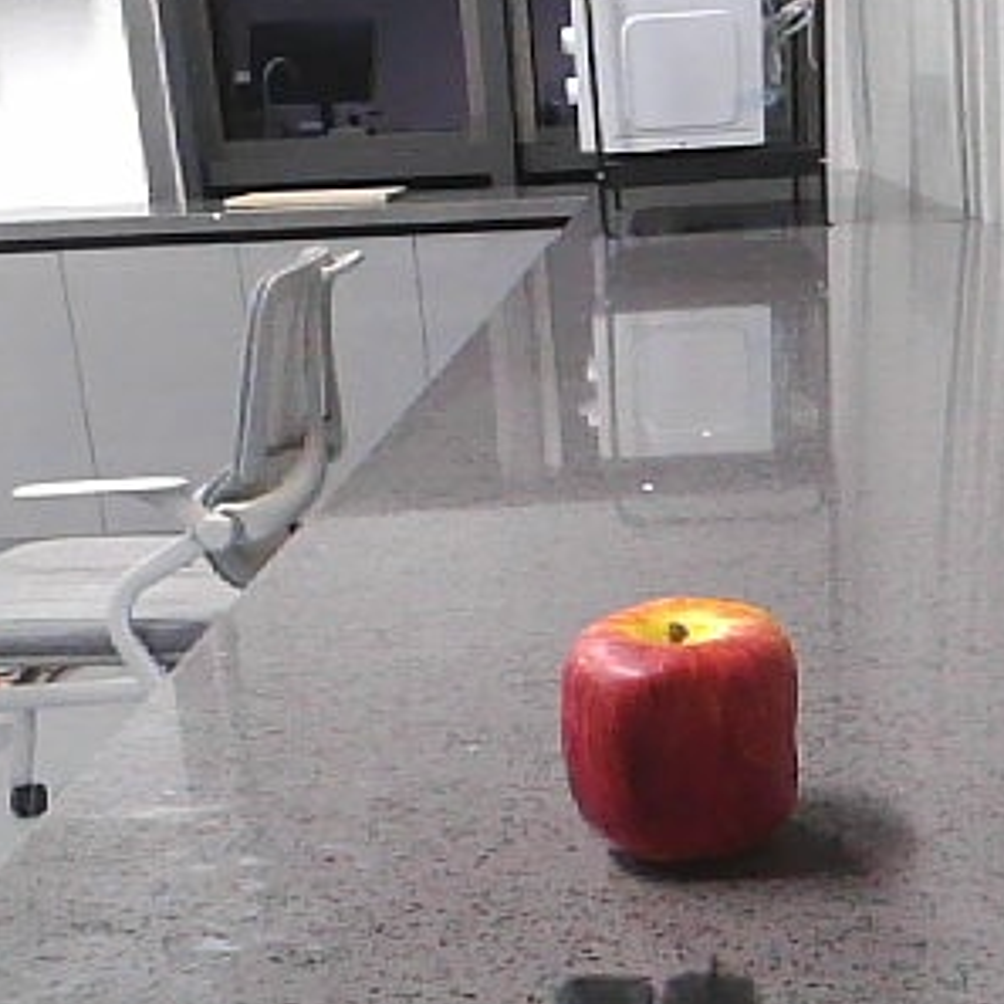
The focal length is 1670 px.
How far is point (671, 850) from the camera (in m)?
0.446
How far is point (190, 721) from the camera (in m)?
0.600
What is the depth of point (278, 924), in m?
0.441
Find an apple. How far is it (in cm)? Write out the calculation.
Position in the image: (681, 731)
Opposite edges: (679, 596), (679, 867)
Size in pixels = 867 - 596 = 271 px
Actual size ~ 7.7 cm
Distance = focal length * actual size / size in pixels = 1670 * 7.7 / 271 = 47.5 cm
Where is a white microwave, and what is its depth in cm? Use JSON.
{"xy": [671, 65], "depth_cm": 262.0}
